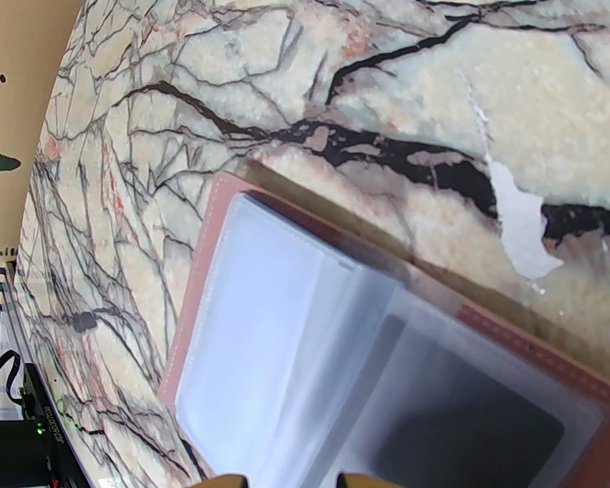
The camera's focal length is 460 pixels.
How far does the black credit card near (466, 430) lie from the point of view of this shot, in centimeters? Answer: 9.0 cm.
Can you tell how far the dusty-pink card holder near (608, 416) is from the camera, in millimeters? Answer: 70 mm.
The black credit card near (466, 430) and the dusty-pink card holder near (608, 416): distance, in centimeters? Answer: 3.3 cm.
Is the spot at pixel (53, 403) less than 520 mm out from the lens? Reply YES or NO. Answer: YES.
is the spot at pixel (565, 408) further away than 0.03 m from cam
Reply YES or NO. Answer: YES.
